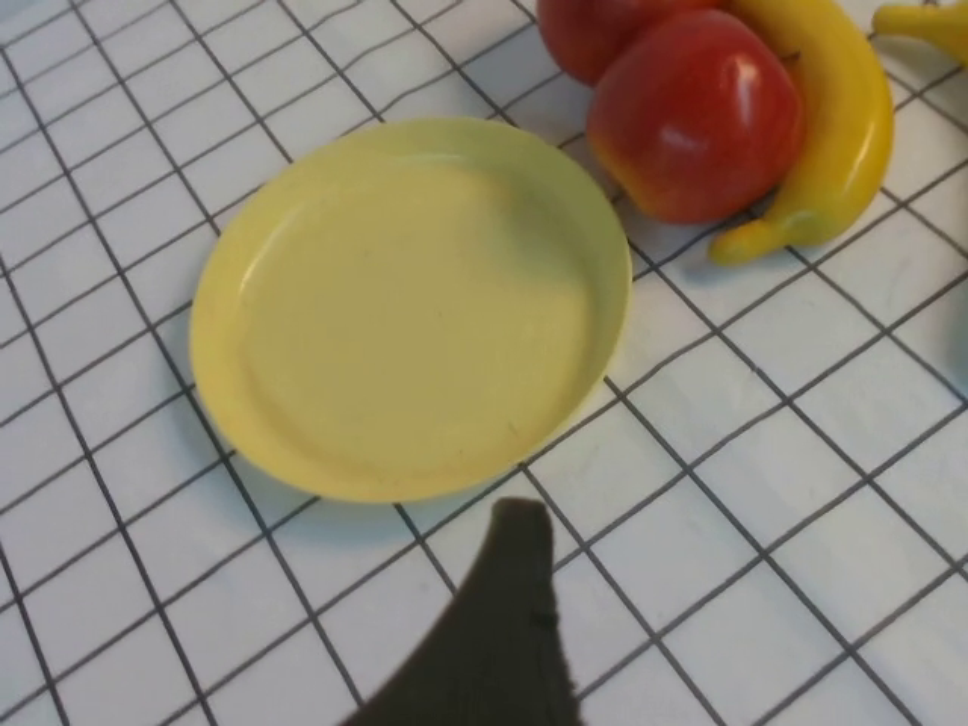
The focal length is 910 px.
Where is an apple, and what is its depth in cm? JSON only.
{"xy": [698, 109], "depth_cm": 32.9}
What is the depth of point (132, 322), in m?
0.428
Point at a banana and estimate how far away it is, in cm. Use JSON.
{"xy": [835, 177], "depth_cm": 35.1}
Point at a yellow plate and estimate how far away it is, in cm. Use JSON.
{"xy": [409, 313], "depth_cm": 39.6}
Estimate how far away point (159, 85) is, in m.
0.501
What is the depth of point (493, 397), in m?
0.369
